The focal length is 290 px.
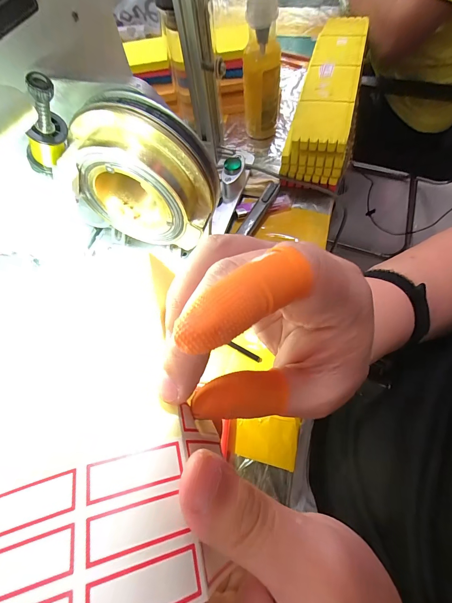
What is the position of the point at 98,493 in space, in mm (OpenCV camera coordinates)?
(-41, 61, 92)

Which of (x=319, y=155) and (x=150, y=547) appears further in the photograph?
(x=319, y=155)

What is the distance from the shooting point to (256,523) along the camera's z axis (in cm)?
9.3

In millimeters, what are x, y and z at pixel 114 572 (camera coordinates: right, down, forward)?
(-31, 75, 80)

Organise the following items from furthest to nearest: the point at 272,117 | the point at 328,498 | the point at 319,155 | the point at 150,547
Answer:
the point at 272,117, the point at 319,155, the point at 328,498, the point at 150,547

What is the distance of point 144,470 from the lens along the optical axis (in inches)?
3.89

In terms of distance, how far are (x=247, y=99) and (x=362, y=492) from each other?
52.6 cm

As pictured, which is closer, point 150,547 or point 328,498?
point 150,547

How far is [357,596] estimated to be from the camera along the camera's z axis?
0.09 meters

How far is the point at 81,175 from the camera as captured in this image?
0.723ft

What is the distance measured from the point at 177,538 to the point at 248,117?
1.751 feet

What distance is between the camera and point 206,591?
8.5 centimetres

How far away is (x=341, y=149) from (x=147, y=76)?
1.182ft

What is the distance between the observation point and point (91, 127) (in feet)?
0.67

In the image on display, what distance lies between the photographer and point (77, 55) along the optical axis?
282 mm

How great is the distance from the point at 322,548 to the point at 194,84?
1.378 feet

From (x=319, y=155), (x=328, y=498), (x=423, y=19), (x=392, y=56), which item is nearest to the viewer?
(x=328, y=498)

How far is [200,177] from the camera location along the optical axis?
21.2 centimetres

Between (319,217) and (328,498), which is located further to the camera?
(319,217)

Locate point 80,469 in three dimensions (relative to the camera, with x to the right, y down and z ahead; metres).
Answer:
(-0.048, 0.056, 0.096)

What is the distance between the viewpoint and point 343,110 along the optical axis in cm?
38.8

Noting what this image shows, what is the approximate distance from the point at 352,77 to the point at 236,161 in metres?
0.23

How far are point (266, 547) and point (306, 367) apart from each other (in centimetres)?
7.0
